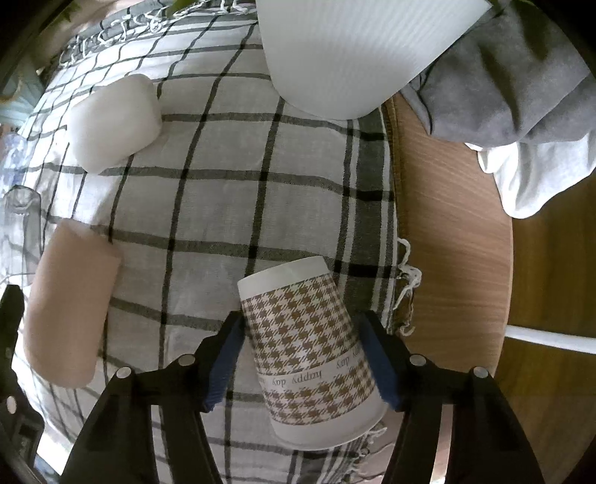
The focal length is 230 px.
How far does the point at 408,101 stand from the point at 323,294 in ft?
0.723

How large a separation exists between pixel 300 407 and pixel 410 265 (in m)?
0.136

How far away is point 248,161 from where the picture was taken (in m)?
0.154

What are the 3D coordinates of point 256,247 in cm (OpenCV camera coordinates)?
(-2.9, -0.6, 15.1)

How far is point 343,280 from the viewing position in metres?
0.157

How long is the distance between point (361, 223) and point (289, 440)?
0.143m

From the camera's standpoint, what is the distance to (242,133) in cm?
15.4

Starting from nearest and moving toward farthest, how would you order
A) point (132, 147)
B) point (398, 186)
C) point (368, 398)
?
point (368, 398), point (132, 147), point (398, 186)

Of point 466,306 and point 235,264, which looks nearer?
point 235,264

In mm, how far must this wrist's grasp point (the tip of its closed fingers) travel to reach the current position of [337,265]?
47

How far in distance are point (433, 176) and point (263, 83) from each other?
0.178 m

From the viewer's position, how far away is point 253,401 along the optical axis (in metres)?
0.143

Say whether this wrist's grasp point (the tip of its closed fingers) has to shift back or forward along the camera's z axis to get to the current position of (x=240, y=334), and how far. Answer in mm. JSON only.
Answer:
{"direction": "back", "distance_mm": 19}

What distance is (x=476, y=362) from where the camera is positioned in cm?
18.1

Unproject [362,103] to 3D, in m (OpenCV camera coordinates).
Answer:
(0.047, -0.117, 0.144)

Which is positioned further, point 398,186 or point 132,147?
point 398,186

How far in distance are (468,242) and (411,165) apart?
0.096 metres

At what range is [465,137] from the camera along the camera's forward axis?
0.165 meters

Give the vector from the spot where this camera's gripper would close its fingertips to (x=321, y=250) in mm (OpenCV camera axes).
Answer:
(13, -41, 27)

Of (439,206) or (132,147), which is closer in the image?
(132,147)

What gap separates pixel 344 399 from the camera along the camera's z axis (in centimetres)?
8.8

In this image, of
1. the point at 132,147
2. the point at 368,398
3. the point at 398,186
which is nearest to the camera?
the point at 368,398

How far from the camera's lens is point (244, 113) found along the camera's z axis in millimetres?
156

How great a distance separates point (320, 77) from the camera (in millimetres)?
118

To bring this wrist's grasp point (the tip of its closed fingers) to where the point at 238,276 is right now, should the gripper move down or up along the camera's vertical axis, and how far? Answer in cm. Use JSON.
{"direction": "up", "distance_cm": 2.3}

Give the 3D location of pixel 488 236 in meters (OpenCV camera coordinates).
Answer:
(0.208, -0.021, 0.191)

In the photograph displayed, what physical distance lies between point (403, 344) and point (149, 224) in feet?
0.574
